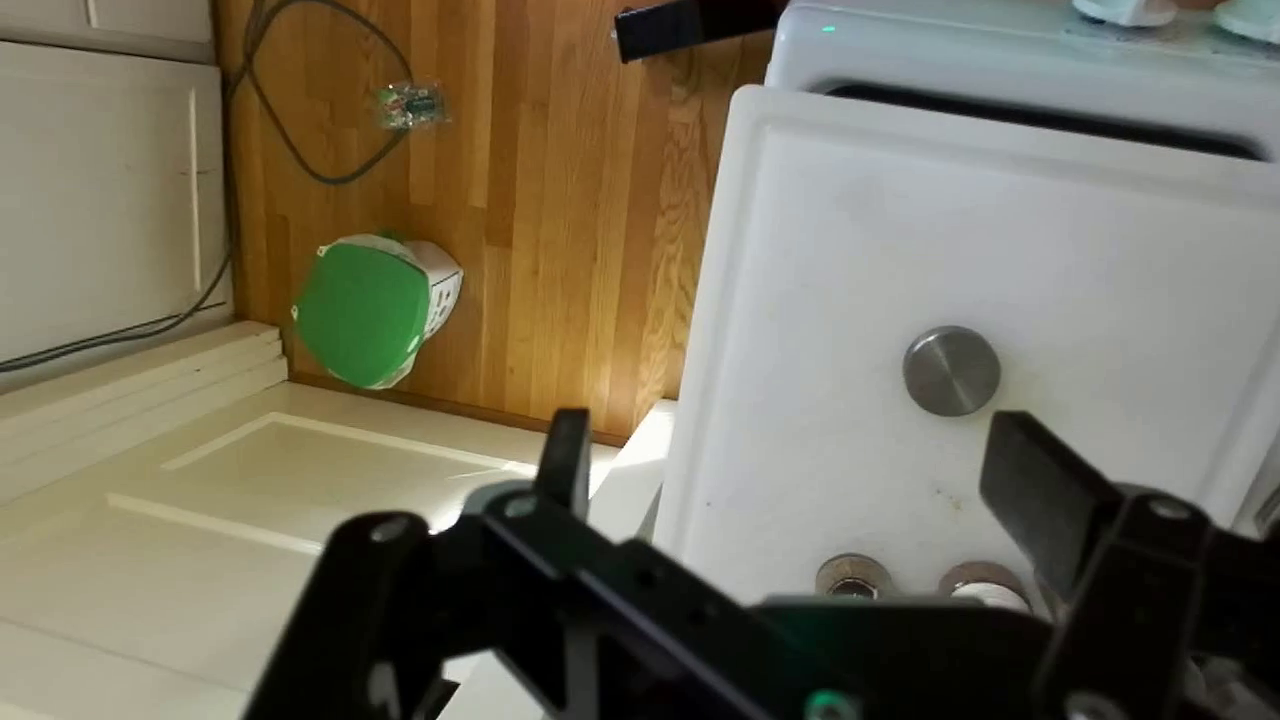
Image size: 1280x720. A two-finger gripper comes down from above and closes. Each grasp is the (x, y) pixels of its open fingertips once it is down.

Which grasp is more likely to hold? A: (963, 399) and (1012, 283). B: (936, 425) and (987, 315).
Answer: B

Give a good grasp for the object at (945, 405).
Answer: [[887, 393], [1016, 343]]

